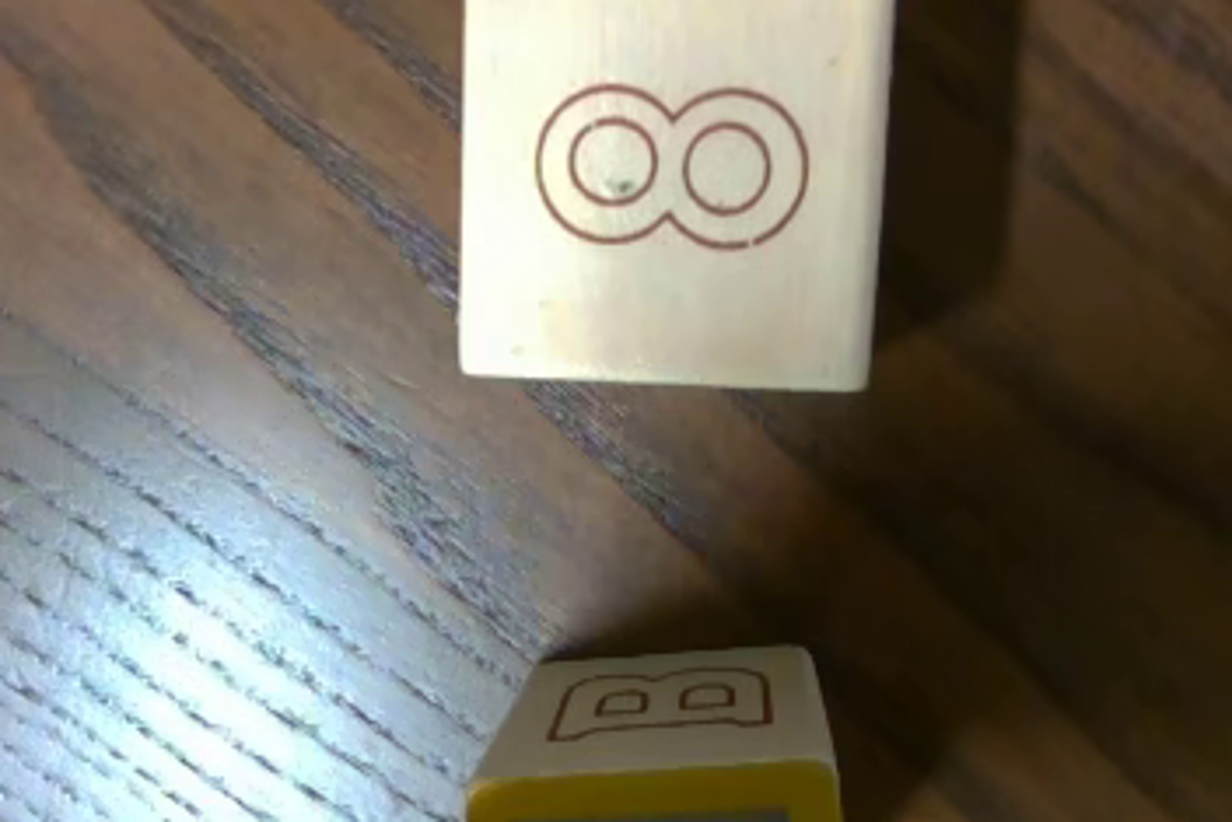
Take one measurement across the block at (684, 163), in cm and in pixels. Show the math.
Actual span ≈ 2.9 cm
Edges: (462, 158), (882, 168)
Span in the image = √((882 − 462)² + (168 − 158)²) = 420 px
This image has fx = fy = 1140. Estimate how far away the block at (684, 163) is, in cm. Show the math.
Distance from the camera = focal length × actual span ÷ span in the image = 1140 × 2.9 ÷ 420 = 7.9 cm
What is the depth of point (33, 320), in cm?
11.5
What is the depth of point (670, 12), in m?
0.077
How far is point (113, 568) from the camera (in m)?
0.120
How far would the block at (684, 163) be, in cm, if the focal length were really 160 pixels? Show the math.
Distance from the camera = focal length × actual span ÷ span in the image = 160 × 2.9 ÷ 420 = 1.1 cm
